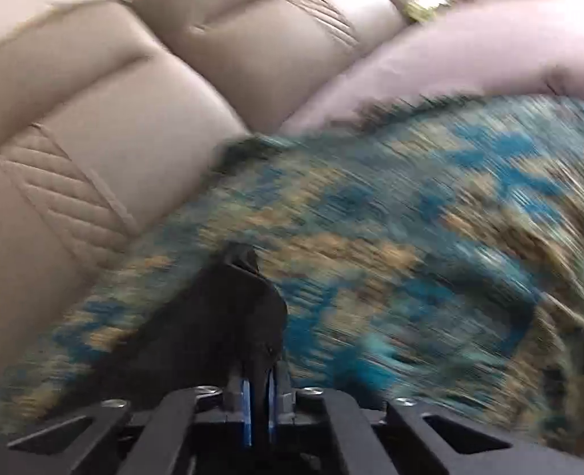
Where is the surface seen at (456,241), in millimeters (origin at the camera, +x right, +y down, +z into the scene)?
(90, 1, 221)

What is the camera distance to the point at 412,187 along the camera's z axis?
288 mm

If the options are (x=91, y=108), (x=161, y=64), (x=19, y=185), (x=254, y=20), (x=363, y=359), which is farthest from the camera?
(x=254, y=20)

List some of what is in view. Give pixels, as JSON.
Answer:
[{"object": "black pants", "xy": [230, 326]}]

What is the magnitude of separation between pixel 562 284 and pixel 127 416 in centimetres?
19.2

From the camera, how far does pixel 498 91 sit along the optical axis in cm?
42.0

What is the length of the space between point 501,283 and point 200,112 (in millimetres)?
591

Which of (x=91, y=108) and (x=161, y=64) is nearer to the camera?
(x=91, y=108)

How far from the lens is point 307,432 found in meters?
0.088

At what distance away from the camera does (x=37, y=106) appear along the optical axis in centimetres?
55.0

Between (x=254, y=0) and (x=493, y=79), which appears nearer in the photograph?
(x=493, y=79)

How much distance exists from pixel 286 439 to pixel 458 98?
1.455ft

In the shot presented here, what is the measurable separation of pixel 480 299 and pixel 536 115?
0.224 meters

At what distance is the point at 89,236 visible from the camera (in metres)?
0.529

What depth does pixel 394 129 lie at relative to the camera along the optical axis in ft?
1.356

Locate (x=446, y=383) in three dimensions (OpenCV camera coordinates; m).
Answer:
(0.064, 0.058, 0.158)

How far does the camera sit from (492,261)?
0.197 metres

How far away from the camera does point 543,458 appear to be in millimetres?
58
